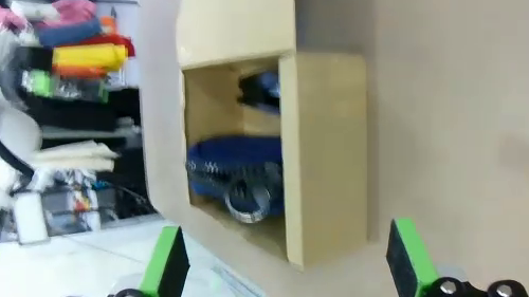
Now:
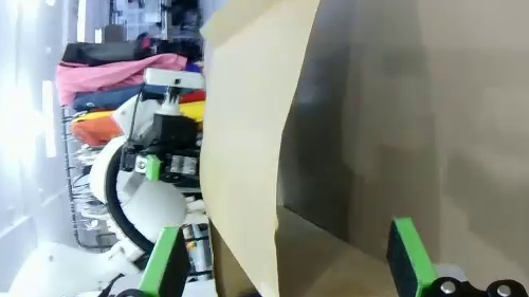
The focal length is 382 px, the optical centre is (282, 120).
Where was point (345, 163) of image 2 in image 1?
[305, 3]
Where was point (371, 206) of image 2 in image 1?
[327, 21]
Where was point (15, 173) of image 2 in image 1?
out of view
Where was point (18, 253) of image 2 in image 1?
out of view
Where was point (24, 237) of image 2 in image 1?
out of view
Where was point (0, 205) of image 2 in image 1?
out of view
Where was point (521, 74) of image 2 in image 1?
out of view
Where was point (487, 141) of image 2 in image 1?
out of view
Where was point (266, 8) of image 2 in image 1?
out of view
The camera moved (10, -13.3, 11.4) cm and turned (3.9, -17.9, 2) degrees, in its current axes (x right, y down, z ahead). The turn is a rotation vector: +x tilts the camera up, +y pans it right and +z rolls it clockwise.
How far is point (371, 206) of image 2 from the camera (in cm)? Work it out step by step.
Same point in image 1: (327, 21)
Lens distortion: small
Without the rotation = (327, 21) rotated by (-3.9, 17.9, -2) degrees = (452, 37)
Disparity in y = 37 - 206 = -169 px
Pixels from centre = 37 - 120 = -83 px
Depth = (focal length · move down - pixels from centre · move ahead) / disparity = (382 · (-13.3) - (-83) · 11.4) / (-169) = (-5080.6 - (-946.2)) / (-169) = -4134.4 / (-169) = 24.5 cm
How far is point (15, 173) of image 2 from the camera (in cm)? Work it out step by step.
Same point in image 1: out of view, so can't triangulate
Depth by eye ≈ 322.5 cm
